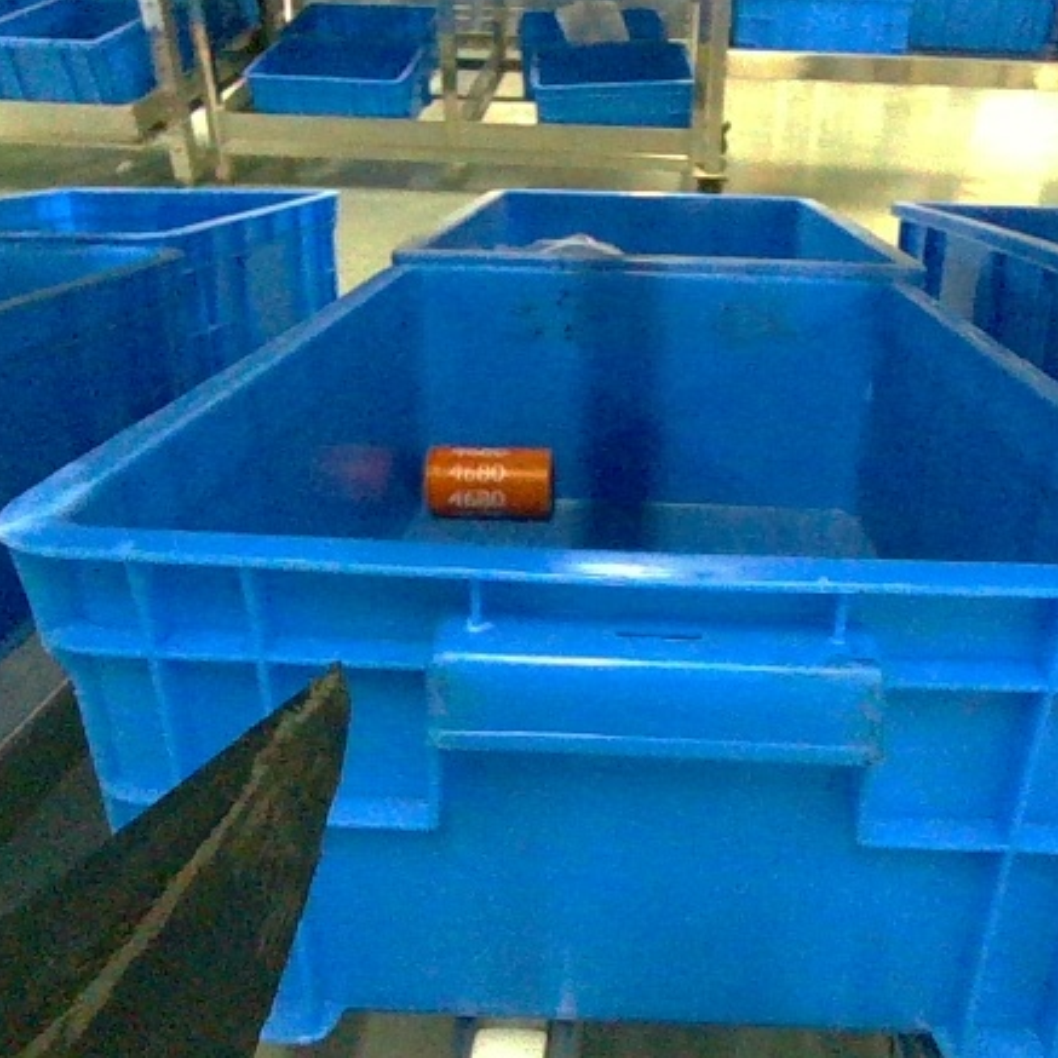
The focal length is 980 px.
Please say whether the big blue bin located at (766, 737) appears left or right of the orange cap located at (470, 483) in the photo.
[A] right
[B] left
[A]
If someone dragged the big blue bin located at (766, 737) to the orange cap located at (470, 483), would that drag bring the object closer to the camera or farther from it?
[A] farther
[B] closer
[A]
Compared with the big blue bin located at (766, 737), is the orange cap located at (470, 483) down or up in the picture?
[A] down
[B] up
[B]
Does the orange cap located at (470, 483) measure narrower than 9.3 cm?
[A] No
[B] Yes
[B]
